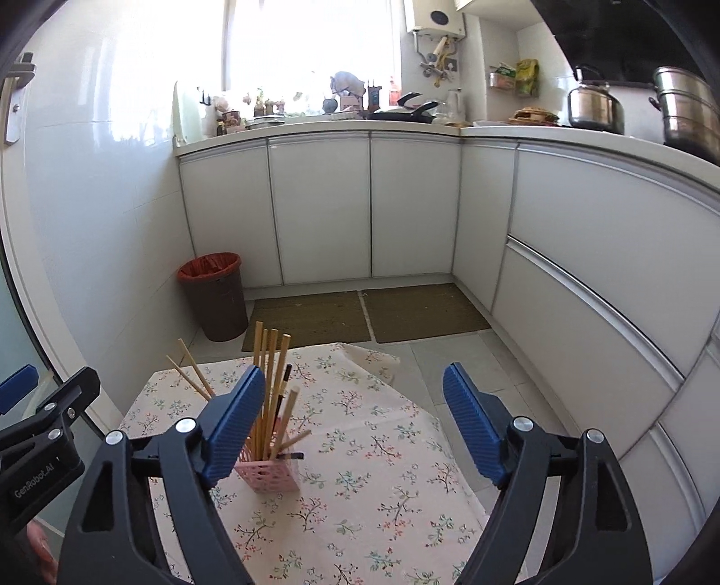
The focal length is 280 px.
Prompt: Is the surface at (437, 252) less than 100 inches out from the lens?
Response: Yep.

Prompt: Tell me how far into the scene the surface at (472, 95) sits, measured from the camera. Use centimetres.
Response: 117.3

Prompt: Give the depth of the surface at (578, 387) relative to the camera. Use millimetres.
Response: 525

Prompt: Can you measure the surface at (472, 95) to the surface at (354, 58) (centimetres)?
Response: 74.7

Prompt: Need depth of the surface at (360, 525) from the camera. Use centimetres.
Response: 27.3

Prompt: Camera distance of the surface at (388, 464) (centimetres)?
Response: 35.8

